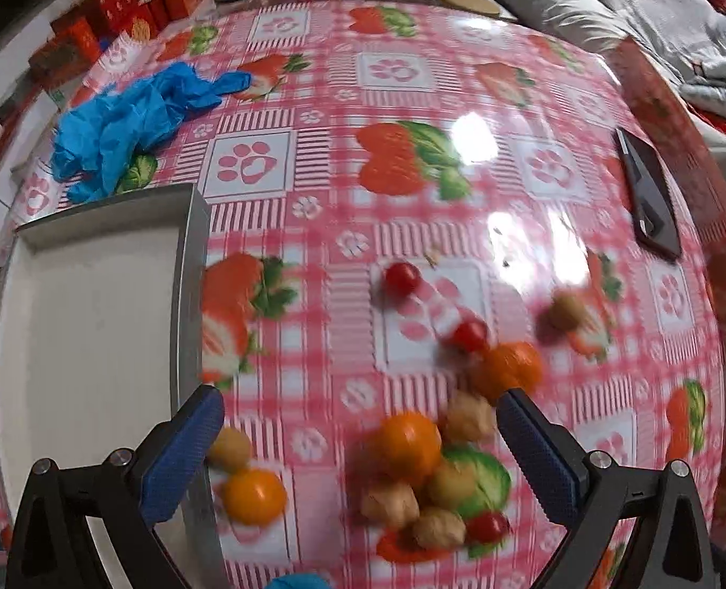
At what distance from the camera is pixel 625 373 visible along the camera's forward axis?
0.639 feet

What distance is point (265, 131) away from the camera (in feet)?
0.79

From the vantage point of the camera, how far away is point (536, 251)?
221mm

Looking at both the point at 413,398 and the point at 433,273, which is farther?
the point at 433,273

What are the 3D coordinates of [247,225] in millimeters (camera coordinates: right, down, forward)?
(-79, -47, 213)

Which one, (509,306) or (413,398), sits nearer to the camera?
(413,398)

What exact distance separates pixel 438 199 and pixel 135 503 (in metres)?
0.24

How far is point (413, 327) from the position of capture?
0.20 metres

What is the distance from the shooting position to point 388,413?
18.2cm

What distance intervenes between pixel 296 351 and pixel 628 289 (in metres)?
0.28

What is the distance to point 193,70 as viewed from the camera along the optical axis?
0.816ft

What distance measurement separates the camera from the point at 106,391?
16.5 centimetres

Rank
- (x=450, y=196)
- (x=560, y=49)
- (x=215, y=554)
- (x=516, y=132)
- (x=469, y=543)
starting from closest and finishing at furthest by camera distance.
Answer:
1. (x=215, y=554)
2. (x=469, y=543)
3. (x=450, y=196)
4. (x=516, y=132)
5. (x=560, y=49)

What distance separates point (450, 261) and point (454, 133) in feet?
0.41

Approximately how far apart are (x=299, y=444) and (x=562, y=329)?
18.9 centimetres

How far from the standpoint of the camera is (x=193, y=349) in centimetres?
16.6

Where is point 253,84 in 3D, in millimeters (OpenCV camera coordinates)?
(-108, -207, 262)
